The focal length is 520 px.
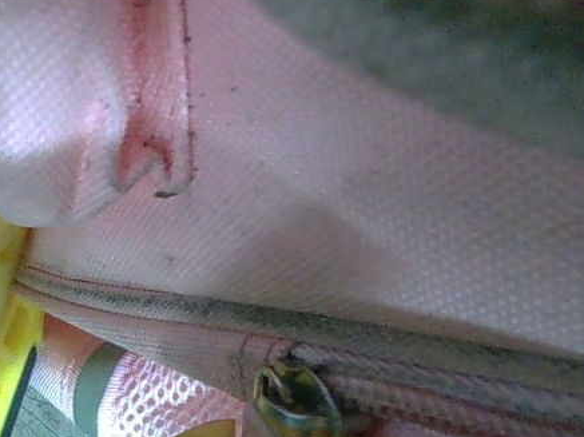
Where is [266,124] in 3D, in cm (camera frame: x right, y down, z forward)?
(-0.3, -1.2, 6.8)

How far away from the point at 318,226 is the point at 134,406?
0.072 meters

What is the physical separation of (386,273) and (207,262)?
2.6cm

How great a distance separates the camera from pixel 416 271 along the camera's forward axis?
6.8 cm

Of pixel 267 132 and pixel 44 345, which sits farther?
pixel 44 345

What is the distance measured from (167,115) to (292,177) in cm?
2.2

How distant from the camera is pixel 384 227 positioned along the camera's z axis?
0.062 m

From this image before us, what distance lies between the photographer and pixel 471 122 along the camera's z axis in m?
0.065

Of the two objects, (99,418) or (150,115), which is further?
(99,418)

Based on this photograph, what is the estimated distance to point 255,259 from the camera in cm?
7.1

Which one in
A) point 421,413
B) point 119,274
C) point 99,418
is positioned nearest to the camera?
point 421,413

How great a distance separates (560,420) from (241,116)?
5.2 cm

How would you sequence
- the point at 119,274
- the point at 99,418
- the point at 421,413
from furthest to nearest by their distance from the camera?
the point at 99,418 → the point at 119,274 → the point at 421,413

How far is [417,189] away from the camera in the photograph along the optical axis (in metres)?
0.067

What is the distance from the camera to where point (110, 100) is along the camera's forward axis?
7.3 cm

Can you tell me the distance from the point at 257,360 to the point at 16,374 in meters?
0.075

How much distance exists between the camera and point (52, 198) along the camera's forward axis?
0.074 m

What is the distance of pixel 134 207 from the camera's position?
0.081 metres

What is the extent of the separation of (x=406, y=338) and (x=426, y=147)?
0.079 feet

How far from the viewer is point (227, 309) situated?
0.076 metres

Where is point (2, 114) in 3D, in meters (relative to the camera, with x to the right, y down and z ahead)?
(-0.039, -0.014, 0.067)

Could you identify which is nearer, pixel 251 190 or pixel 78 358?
pixel 251 190

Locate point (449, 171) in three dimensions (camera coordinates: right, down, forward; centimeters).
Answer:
(1.9, -0.6, 6.6)
